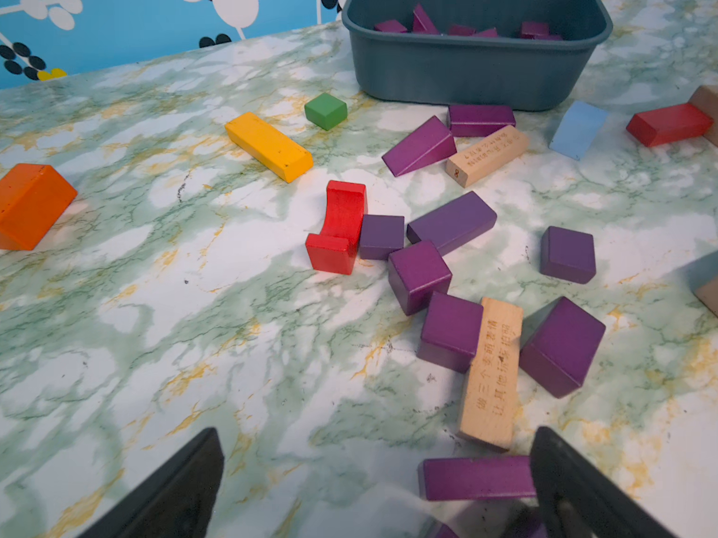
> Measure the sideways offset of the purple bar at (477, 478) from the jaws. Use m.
right 0.046 m
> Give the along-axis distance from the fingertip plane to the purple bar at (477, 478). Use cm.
2.0 cm
